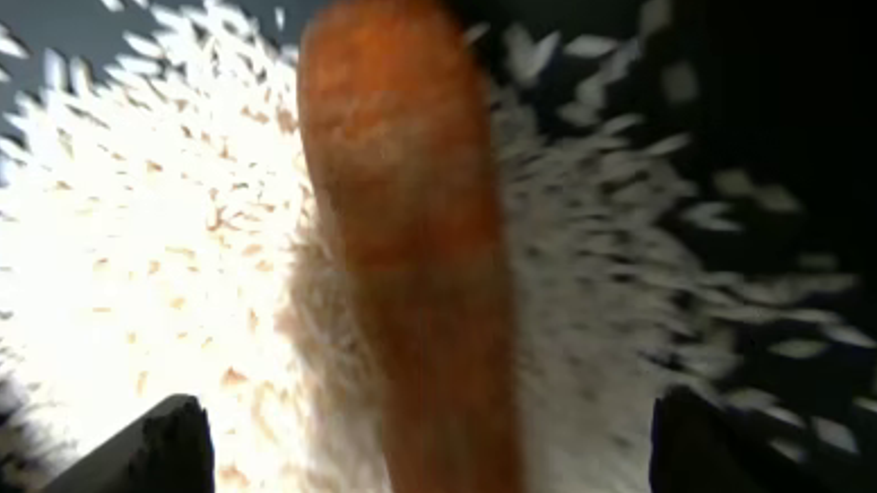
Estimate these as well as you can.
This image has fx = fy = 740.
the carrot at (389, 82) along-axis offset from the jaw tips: 21 mm.
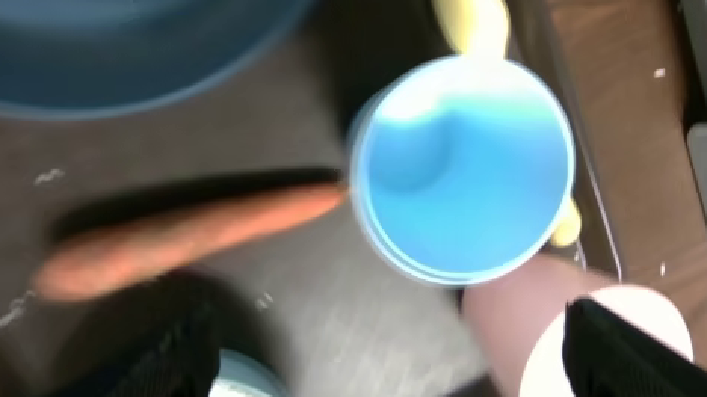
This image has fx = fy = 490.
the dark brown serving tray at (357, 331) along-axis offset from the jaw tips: 115 mm.
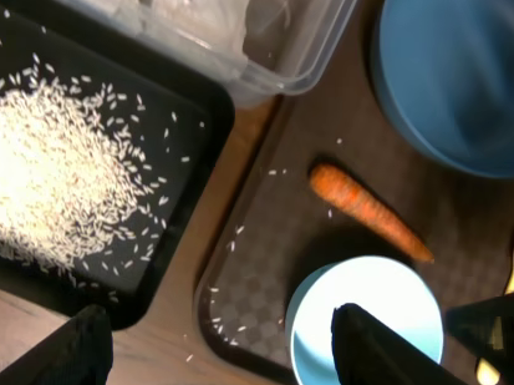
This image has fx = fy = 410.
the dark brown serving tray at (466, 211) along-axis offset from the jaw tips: 247 mm.
